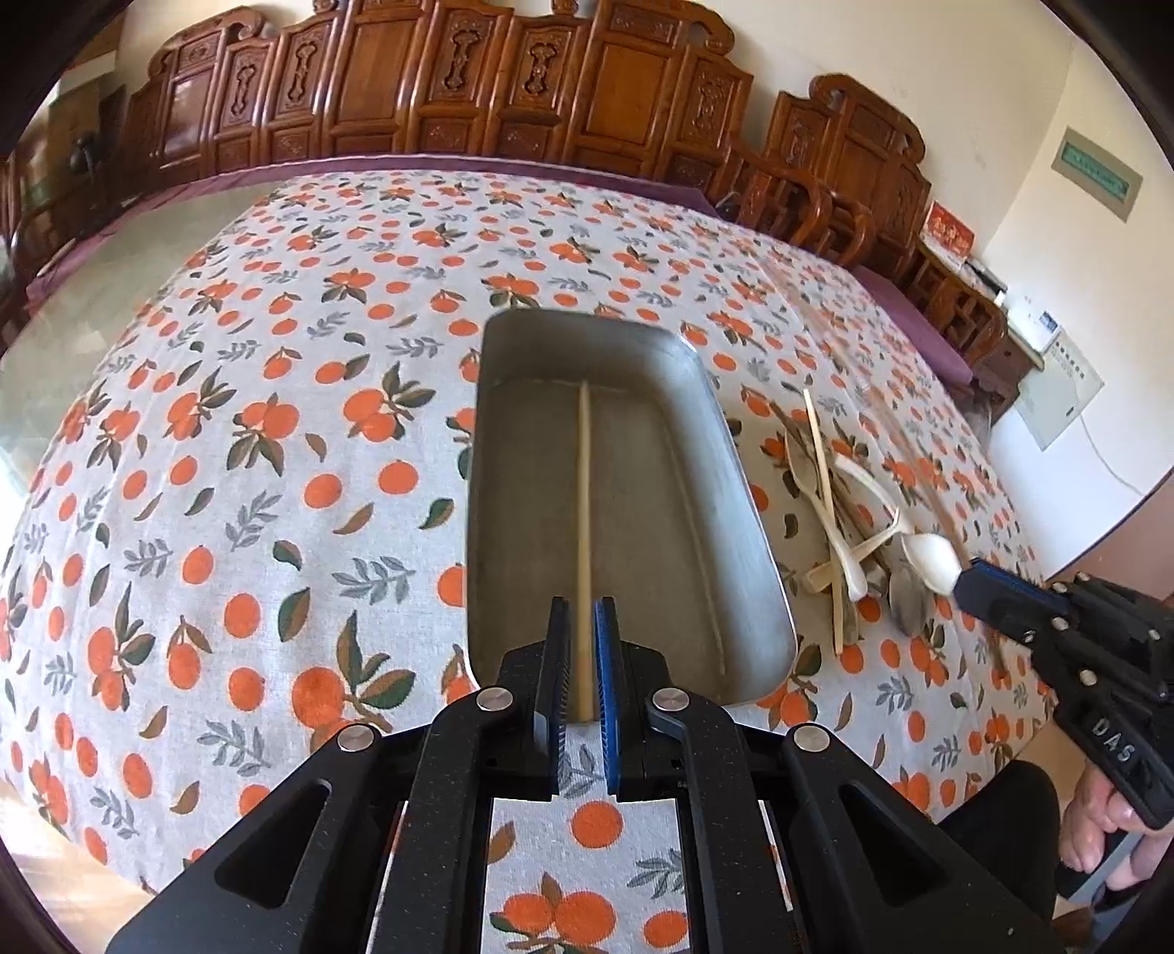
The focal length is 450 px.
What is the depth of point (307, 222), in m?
0.362
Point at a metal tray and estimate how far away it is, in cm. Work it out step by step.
Pixel: (682, 558)
Opposite edges: (470, 493), (758, 517)
Size in pixels = √((758 − 470)² + (517 − 493)²) = 289 px
Physical size ≈ 13.7 cm
Depth = focal length × physical size / size in pixels = 450 × 13.7 / 289 = 21.3 cm
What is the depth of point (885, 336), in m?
0.529
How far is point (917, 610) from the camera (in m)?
0.241
